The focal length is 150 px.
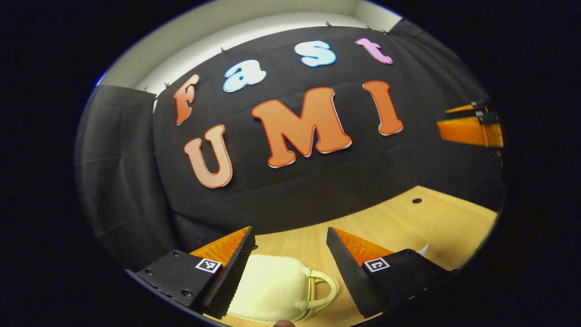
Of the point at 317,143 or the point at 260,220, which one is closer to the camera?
the point at 317,143

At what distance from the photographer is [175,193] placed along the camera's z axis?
678 millimetres

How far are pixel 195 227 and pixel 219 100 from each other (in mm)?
856

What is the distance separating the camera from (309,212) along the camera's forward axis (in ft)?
2.145

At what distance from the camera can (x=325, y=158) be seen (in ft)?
1.954

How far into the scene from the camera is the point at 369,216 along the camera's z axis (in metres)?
0.562

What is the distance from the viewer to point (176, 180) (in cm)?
66.6

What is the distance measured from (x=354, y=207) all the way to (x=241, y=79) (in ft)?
2.976

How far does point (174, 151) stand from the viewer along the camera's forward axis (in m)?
0.642

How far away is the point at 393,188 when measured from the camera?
60.3cm

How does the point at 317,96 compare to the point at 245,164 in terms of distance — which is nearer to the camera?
the point at 317,96

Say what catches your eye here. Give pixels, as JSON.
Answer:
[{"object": "cream suitcase", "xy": [272, 289]}, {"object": "table", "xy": [409, 218]}]

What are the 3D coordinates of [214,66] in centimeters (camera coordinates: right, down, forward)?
(-43.2, -63.9, 55.2)

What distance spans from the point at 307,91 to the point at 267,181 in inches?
19.24

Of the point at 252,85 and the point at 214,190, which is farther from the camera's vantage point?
the point at 214,190

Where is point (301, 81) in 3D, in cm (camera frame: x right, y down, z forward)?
(5.1, -41.9, 54.0)

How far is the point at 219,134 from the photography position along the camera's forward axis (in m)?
0.606

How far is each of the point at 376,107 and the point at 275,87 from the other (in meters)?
0.470
